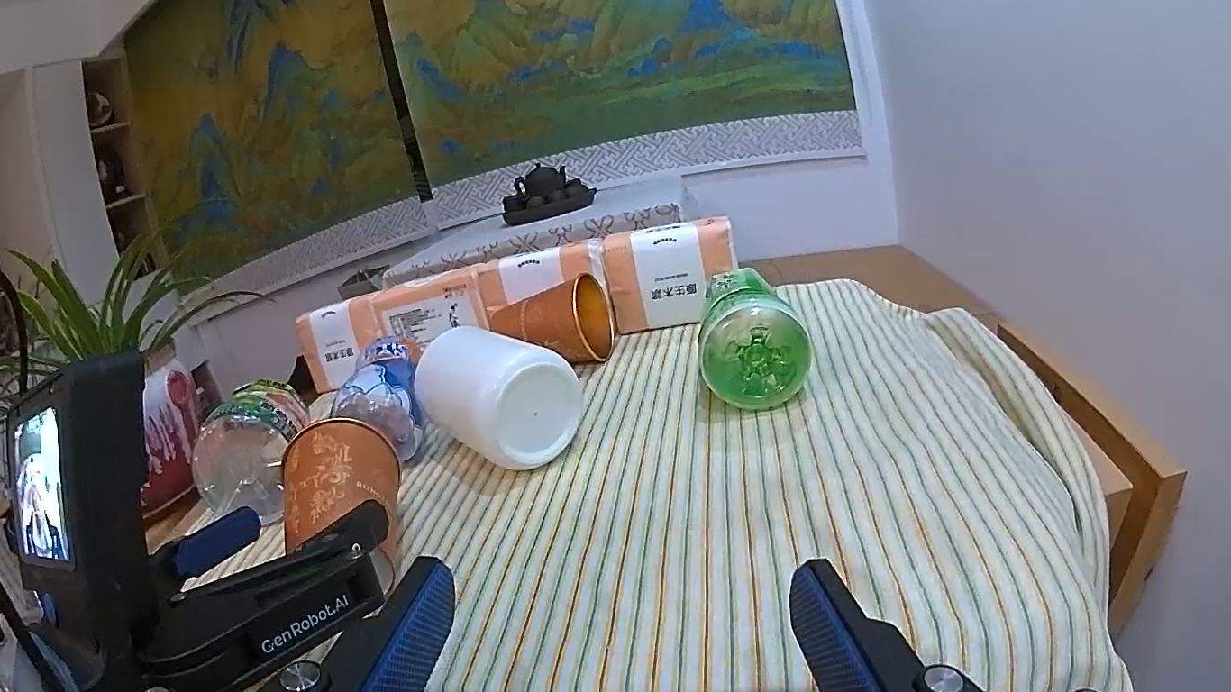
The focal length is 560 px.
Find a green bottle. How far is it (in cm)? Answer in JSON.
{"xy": [754, 348], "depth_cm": 31.0}
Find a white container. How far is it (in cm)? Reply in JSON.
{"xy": [505, 396], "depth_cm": 28.9}
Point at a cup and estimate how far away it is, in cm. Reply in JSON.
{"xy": [569, 319], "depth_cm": 40.8}
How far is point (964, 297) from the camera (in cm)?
117.7
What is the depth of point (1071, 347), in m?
0.791
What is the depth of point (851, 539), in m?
0.216
